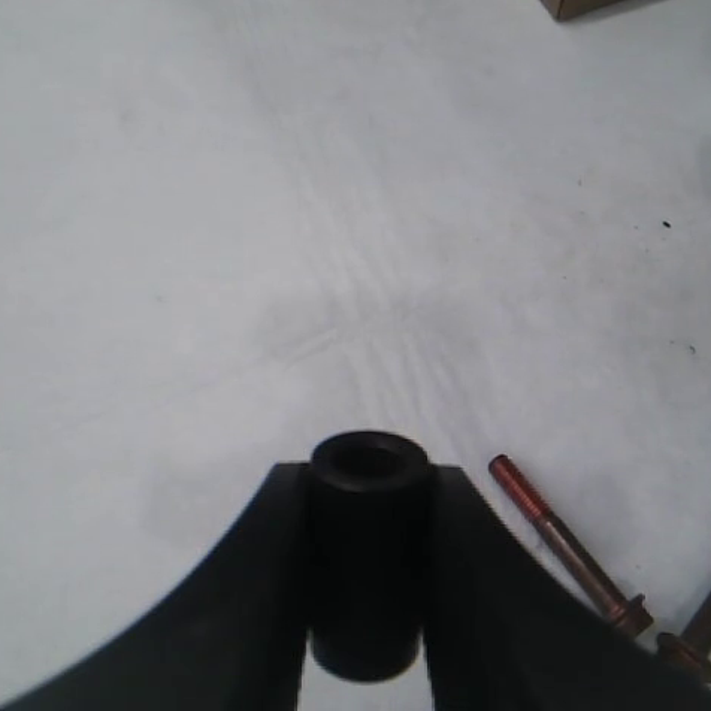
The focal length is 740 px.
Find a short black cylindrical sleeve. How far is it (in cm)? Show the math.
Location: (366, 578)
Opposite edges: (357, 682), (376, 431)
Apparent span = sqrt((376 - 357)^2 + (682 - 431)^2) = 252 px
True span ≈ 3.8 cm
Distance = focal length * true span / apparent span = 740 * 3.8 / 252 = 11.2 cm
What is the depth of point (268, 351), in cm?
30.8
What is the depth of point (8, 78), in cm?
38.5
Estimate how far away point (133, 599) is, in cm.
26.5
